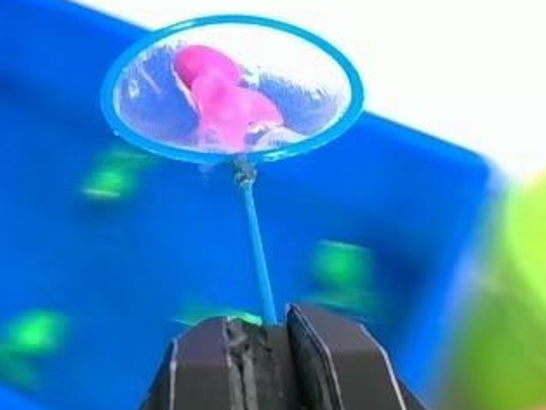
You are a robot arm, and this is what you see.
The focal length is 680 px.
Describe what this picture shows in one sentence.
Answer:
A dark gripper holds a small blue-rimmed net with a pink toy-like object in it above a blue container with blurry green objects inside.
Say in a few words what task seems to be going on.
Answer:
Scooping a pink object with a net
Guess how far the surface at (331, 113) is from the lens. (Unit: cm)
Answer:
Approximately 19.9 centimetres.
Find the real distance, not the image one, between the pink fish at pixel (216, 92) and the surface at (331, 113). (Unit: cm)
Answer:
Approximately 3.4 centimetres.
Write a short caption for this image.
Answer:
Pink object caught in a blue net
What's the camera depth reading for the pink fish at pixel (216, 92)? (Unit: cm)
Answer:
Approximately 20.4 centimetres.
Of the surface at (251, 381) and the surface at (178, 61), which one is farther from the camera?
Answer:
The surface at (178, 61).
